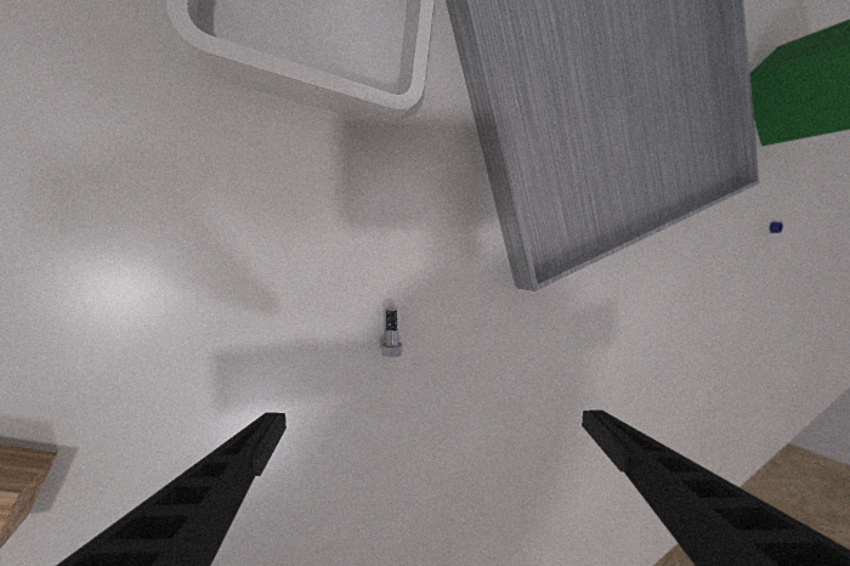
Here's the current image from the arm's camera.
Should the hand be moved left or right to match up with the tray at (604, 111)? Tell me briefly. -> Right for the tray at (604, 111).
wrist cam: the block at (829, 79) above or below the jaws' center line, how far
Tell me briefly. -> Target offset 15.1 cm up.
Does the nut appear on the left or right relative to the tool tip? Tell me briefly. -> Right for the nut.
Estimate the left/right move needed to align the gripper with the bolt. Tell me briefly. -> From here, 1.5 cm to the left.
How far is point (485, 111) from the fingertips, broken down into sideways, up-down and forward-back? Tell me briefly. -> I'd say 3.1 cm to the right, 11.1 cm up and 8.5 cm forward.
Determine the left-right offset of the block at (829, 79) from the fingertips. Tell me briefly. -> 27.9 cm to the right, approximately.
